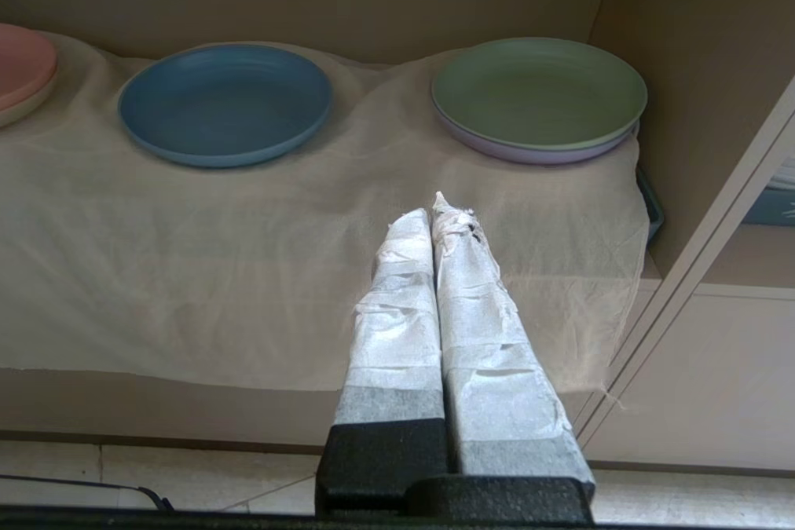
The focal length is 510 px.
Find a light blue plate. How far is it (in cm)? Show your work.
Pixel: (226, 101)
Endpoints: (118, 106), (331, 106)
Size in the image = 331 - 118 = 213 px
Real size ≈ 19.4 cm
Depth = focal length · real size / size in the image = 510 · 19.4 / 213 = 46.5 cm
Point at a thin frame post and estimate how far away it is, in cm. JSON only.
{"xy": [741, 201], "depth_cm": 39.6}
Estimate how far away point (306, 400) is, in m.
0.612
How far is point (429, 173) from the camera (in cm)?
43.7
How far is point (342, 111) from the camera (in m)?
0.488
